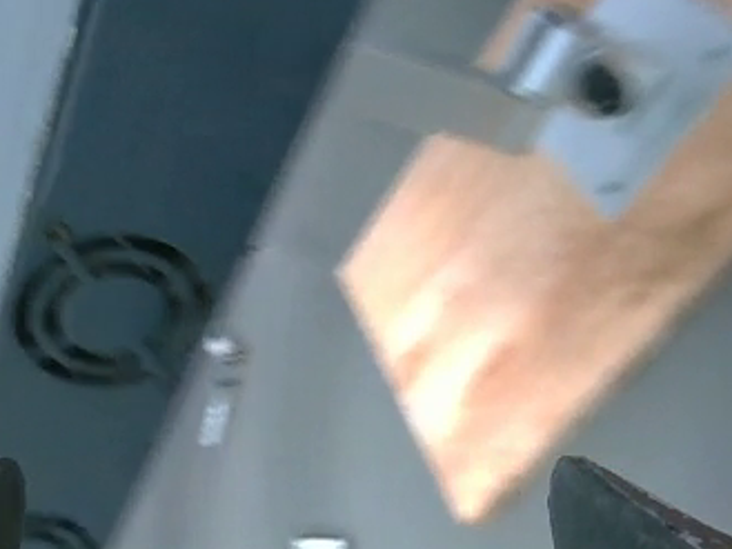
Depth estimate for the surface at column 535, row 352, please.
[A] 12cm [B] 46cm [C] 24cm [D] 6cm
B

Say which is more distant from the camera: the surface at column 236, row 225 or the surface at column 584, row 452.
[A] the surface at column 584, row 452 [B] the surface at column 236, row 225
A

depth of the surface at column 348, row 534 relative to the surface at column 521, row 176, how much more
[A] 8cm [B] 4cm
A

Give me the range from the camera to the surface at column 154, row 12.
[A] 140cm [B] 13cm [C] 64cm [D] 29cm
B

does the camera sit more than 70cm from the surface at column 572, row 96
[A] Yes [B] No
B

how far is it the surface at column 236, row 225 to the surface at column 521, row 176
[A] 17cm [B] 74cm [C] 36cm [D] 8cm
C

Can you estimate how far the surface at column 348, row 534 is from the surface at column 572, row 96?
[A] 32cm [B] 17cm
A

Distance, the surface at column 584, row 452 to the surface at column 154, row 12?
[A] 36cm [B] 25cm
A

